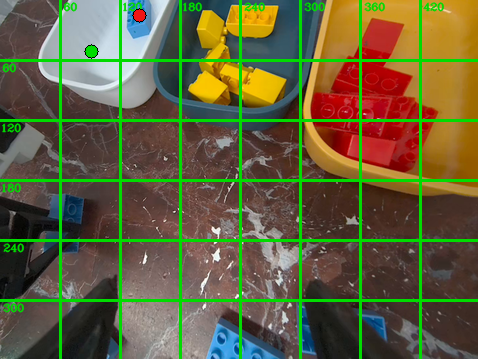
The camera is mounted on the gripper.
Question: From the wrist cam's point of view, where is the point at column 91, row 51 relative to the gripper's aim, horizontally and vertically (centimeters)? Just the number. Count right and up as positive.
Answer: -18.5, 7.4

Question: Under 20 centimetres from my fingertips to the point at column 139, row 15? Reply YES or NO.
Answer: NO

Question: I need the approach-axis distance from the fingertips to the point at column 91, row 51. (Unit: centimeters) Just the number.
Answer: 34.3

